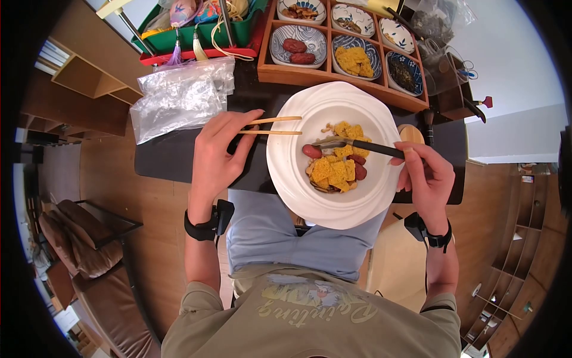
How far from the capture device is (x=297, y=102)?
0.816 feet

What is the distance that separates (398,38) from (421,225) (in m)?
0.417

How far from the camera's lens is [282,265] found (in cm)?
41.7

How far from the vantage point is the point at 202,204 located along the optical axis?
0.799 feet

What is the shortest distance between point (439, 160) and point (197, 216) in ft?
1.153

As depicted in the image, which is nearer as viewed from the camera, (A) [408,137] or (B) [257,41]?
(B) [257,41]

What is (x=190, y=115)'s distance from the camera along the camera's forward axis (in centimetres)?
26.0

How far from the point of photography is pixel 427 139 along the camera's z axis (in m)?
0.321

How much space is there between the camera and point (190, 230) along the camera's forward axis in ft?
0.865

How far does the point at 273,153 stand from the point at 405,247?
68.3cm

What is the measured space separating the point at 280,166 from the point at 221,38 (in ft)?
0.763

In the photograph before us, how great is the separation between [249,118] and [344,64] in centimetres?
19.6

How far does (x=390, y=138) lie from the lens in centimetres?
26.7

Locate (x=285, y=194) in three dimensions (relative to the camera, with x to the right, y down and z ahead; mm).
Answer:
(-11, 29, 252)

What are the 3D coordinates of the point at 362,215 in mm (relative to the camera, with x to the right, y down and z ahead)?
(105, 64, 262)

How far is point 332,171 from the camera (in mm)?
271

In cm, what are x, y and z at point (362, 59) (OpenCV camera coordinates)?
(12.5, -20.9, 27.4)

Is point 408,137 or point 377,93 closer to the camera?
point 377,93

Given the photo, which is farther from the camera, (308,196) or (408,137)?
(408,137)

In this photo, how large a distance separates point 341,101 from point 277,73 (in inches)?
4.18

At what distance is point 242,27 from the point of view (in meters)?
0.217
